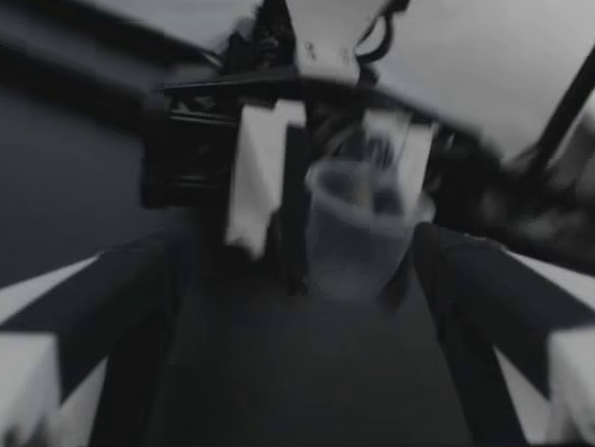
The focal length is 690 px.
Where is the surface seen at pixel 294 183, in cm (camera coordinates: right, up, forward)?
(-0.1, 1.4, 23.6)

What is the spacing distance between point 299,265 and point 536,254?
44.1cm

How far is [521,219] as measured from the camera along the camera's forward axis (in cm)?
68.5

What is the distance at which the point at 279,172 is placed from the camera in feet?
0.782

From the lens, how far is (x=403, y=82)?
819mm

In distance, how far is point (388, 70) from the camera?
0.817 metres

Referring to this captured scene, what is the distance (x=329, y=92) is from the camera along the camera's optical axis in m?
0.274

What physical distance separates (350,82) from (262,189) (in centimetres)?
6.8

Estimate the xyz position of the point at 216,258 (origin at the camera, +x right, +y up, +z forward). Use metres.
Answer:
(-0.055, -0.024, 0.465)

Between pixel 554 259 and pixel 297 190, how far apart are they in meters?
0.438

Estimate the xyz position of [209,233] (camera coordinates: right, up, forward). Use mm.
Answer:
(-62, -7, 485)

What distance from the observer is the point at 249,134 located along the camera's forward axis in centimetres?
24.8

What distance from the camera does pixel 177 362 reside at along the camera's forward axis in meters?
0.382

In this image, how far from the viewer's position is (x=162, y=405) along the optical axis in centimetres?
35.5

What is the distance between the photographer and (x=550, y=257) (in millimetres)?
604

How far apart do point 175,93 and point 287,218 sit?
0.080 m
